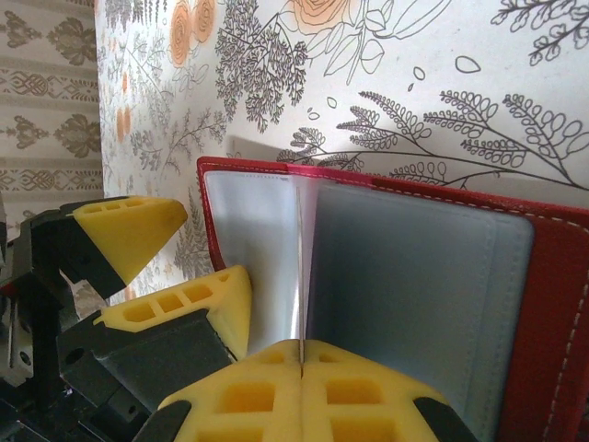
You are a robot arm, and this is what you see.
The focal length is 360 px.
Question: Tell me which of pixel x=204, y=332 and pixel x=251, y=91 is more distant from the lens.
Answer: pixel x=251, y=91

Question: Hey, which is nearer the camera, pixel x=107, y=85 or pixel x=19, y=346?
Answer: pixel x=19, y=346

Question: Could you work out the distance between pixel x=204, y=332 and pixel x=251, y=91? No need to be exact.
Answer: approx. 11 centimeters

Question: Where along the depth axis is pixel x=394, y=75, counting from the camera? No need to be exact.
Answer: approx. 10 centimeters

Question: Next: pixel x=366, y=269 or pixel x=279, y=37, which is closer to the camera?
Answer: pixel x=366, y=269

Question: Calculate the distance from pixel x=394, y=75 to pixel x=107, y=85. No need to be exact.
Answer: approx. 46 centimeters

